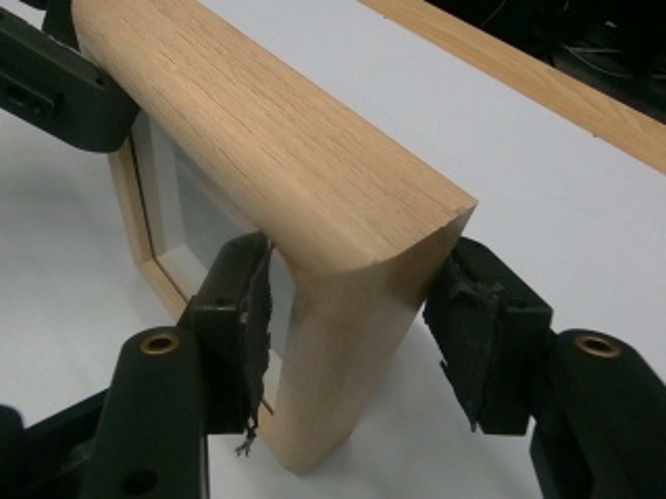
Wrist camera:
the spot at pixel x=617, y=389 depth from viewpoint = 2.4 inches
depth of the spot at pixel x=44, y=77 = 4.5 inches
the spot at pixel x=431, y=154 depth value = 11.2 inches
